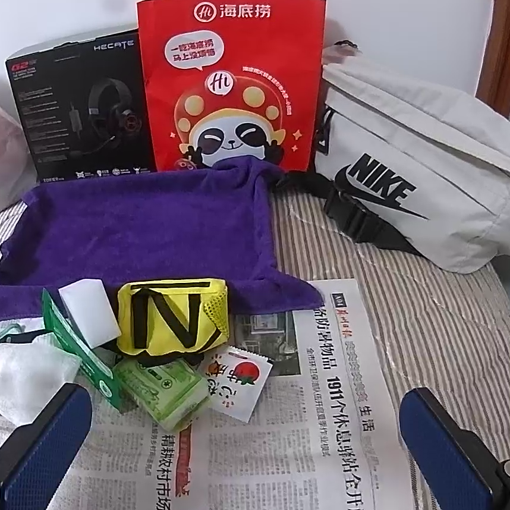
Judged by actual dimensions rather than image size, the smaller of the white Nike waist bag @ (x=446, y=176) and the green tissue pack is the green tissue pack.
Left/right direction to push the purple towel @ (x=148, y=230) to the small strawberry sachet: right.
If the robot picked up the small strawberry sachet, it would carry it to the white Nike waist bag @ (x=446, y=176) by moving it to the right in the frame.
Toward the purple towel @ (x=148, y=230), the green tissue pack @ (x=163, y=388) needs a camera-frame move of 0.057 m left, 0.156 m up and 0.170 m forward.
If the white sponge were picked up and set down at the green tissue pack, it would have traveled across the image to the right.
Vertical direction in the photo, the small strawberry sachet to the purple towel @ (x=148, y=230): up.
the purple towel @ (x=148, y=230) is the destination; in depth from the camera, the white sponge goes farther
